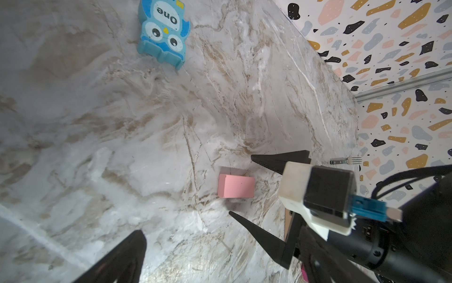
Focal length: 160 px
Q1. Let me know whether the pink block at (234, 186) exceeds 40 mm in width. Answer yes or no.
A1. no

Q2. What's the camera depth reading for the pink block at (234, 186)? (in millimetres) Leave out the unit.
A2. 228

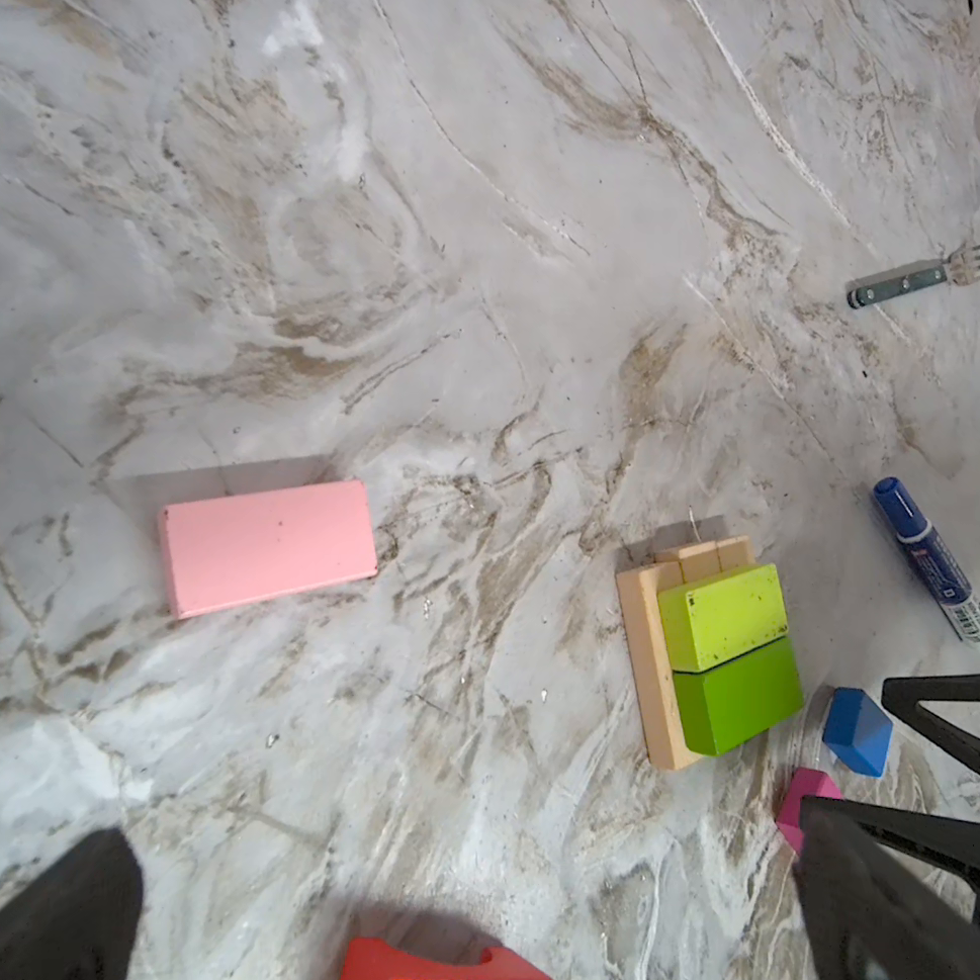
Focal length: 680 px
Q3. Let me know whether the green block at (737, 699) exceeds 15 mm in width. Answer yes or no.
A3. yes

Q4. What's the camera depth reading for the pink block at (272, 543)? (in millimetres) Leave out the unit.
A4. 201

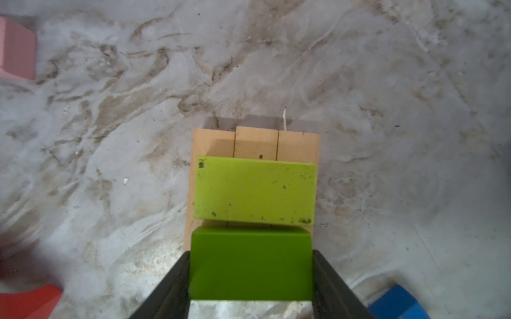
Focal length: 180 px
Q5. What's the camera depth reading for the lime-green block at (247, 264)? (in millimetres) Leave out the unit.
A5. 86

